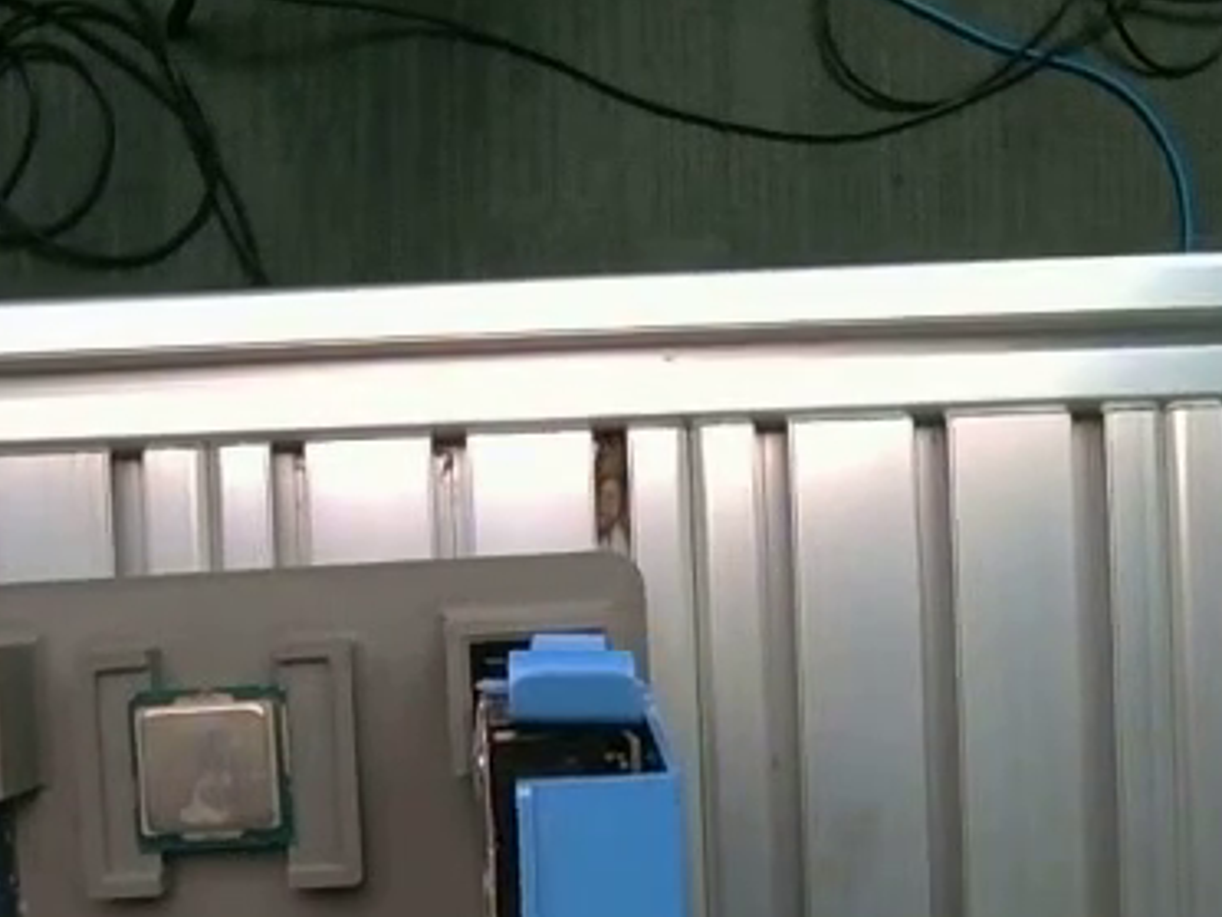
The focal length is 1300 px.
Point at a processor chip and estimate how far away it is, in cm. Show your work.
Location: (211, 780)
Opposite edges: (204, 691), (214, 845)
Size in pixels = √((214 - 204)² + (845 - 691)²) = 154 px
Actual size ≈ 3.6 cm
Distance = focal length × actual size / size in pixels = 1300 × 3.6 / 154 = 30.4 cm
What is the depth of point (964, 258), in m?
1.16
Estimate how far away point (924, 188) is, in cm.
115.6
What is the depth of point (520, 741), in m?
0.17
